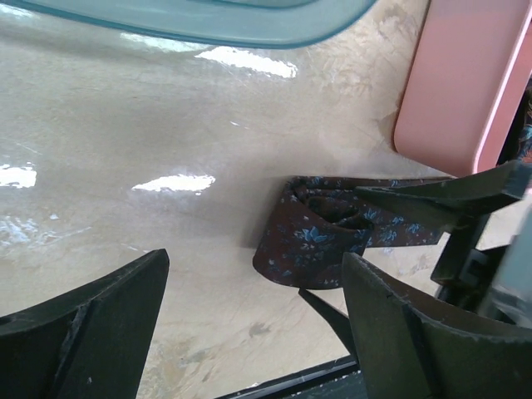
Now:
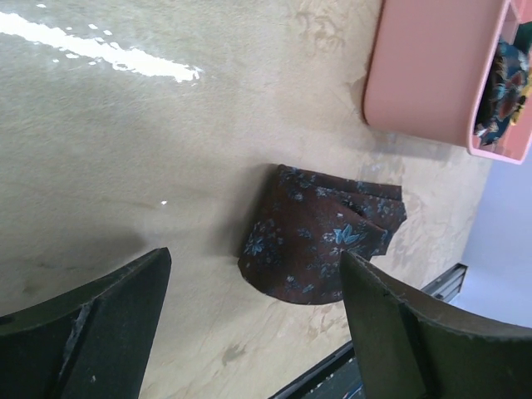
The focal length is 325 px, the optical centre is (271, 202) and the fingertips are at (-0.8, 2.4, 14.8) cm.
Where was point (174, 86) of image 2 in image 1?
[216, 136]
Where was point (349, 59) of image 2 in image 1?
[377, 99]
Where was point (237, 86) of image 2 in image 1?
[265, 132]
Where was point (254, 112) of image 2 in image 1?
[280, 150]
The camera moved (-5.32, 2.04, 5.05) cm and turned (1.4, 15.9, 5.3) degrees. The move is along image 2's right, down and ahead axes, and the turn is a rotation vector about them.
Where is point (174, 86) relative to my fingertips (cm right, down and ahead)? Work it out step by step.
In image 1: (216, 136)
Lens distortion: small
Corrected for the turn = (216, 136) rotated by (-1.4, -15.9, -5.3) degrees = (110, 149)
Disparity in x = 110 − 174 = -64 px
Pixels from centre = 110 − 271 = -161 px
Depth = (focal length × move right − pixels from centre × move ahead) / disparity = (325 × (-5.32) − (-161) × 5.05) / (-64) = (-1729 − (-813.05)) / (-64) = -915.95 / (-64) = 14.3 cm
Right of the camera = (x − centre x) × depth / focal length = (174 − 271) × 14.3 / 325 = -4.3 cm
Down from the camera = (y − centre y) × depth / focal length = (86 − 202) × 14.3 / 325 = -5.1 cm
From the fingertips = (right, down, depth) − fingertips = (-4.3, -5.1, 14.3) − (-0.8, 2.4, 14.8) = (-3.5, -7.5, -0.5) cm
Would closing now pinch that exact spot? no
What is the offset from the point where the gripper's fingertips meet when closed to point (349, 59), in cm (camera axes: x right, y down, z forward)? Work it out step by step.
In image 1: (377, 99)
Lens distortion: small
Corrected for the turn = (377, 99) rotated by (-1.4, -15.9, -5.3) degrees = (274, 107)
Disparity in x = 274 − 349 = -75 px
Pixels from centre = 274 − 271 = 3 px
Depth = (focal length × move right − pixels from centre × move ahead) / disparity = (325 × (-5.32) − 3 × 5.05) / (-75) = (-1729 − 15.15) / (-75) = -1744.15 / (-75) = 23.3 cm
Right of the camera = (x − centre x) × depth / focal length = (349 − 271) × 23.3 / 325 = 5.6 cm
Down from the camera = (y − centre y) × depth / focal length = (59 − 202) × 23.3 / 325 = -10.3 cm
From the fingertips = (right, down, depth) − fingertips = (5.6, -10.3, 23.3) − (-0.8, 2.4, 14.8) = (6.4, -12.7, 8.5) cm
Would closing now pinch that exact spot? no
